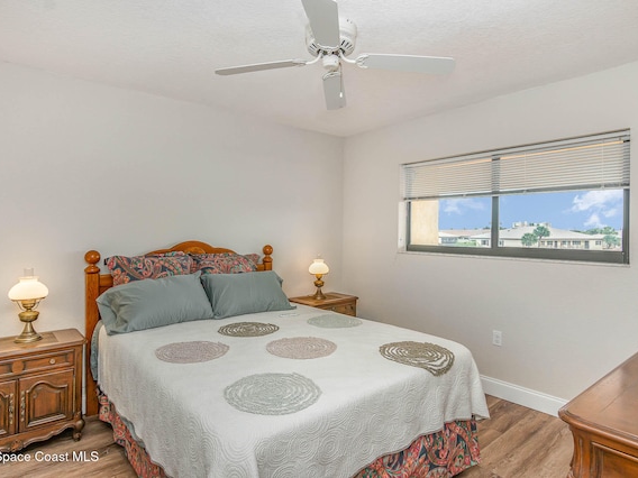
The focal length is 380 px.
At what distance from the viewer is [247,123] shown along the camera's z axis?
11.8 feet

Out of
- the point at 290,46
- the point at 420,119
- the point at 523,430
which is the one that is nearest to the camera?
the point at 290,46

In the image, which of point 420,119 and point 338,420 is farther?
point 420,119

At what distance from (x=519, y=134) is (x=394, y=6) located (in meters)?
1.69

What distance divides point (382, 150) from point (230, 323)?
2395 millimetres

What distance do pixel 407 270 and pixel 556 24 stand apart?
2301 mm

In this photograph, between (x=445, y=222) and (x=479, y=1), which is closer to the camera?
(x=479, y=1)

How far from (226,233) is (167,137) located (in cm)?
96

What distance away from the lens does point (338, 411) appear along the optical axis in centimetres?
144

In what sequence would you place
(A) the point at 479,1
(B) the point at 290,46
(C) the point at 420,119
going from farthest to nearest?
(C) the point at 420,119
(B) the point at 290,46
(A) the point at 479,1

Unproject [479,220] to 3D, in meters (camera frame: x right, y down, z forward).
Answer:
(1.39, -0.16, 3.38)

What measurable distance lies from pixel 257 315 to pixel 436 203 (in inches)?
79.8

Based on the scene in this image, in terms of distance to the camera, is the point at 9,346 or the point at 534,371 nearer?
the point at 9,346

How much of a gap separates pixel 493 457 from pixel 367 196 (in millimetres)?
2622

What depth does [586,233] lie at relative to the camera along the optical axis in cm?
278

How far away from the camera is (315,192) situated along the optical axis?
165 inches

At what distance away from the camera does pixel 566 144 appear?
279cm

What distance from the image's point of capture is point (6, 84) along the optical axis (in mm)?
2439

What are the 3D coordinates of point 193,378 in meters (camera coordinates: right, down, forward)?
(-0.54, 0.61, 1.65)

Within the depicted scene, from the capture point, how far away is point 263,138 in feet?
12.2

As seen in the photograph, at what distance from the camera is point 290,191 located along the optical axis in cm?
398

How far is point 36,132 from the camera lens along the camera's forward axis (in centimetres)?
255

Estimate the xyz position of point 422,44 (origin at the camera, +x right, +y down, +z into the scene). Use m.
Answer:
(0.58, -1.10, 2.18)
